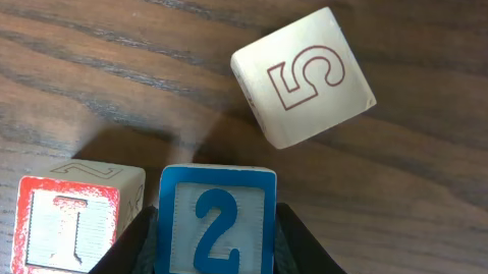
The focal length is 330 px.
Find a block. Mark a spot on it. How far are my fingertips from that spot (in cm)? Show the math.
Where the fingertips would meet: at (208, 231), depth ≈ 9.5 cm
Block: at (299, 74), depth ≈ 8.9 cm
Forward = object depth − fingertip depth = 8.9 − 9.5 = -0.6 cm
Right of the fingertips ≈ 2.4 cm
Down from the fingertips ≈ -4.4 cm
Distance = √(forward² + right² + down²) = √((-0.6)² + 2.4² + (-4.4)²) = 5.0 cm
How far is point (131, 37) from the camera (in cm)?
12.2
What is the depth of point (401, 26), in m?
0.117
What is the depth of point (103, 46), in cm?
12.3
